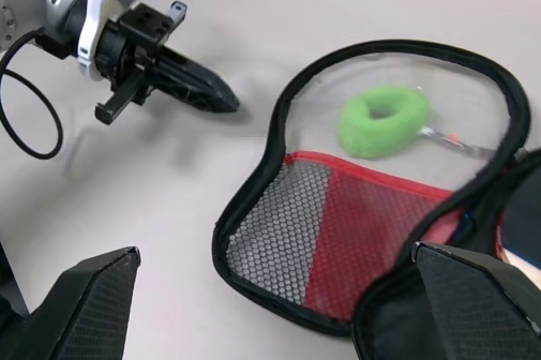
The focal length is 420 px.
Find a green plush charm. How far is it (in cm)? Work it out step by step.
Position in the image: (380, 121)
Opposite edges: (339, 122), (426, 122)
Apparent size = 426 − 339 = 87 px
Real size ≈ 6.5 cm
Depth = focal length × real size / apparent size = 420 × 6.5 / 87 = 31.4 cm
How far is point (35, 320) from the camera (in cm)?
6.7
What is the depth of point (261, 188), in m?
0.30
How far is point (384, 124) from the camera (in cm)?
31.0
